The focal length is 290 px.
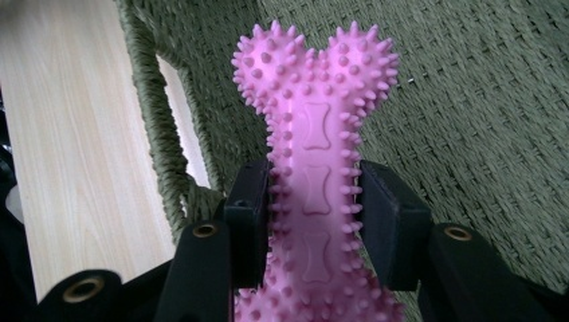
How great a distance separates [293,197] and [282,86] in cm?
3.1

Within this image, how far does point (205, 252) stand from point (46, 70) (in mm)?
370

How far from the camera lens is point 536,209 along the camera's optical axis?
0.588 ft

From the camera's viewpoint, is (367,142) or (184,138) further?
(184,138)

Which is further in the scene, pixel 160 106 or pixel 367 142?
pixel 367 142

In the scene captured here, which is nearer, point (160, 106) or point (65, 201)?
point (160, 106)

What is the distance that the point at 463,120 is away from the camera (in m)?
0.20

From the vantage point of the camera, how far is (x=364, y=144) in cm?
21.1

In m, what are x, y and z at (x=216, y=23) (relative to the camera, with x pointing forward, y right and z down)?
(0.259, -0.060, -0.123)

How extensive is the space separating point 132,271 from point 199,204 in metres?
0.17

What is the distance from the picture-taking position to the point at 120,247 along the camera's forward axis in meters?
0.25

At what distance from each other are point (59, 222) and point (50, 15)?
0.23 metres

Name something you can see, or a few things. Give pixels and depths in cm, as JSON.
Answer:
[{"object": "pink spiked bone-shaped toy", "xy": [316, 154], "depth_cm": 7.9}]

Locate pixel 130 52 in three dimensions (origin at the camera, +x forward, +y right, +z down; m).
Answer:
(0.129, -0.068, -0.048)

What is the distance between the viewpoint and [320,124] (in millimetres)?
79

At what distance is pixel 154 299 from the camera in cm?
6.0

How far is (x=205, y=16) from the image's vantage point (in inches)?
10.35

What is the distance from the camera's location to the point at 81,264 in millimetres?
261
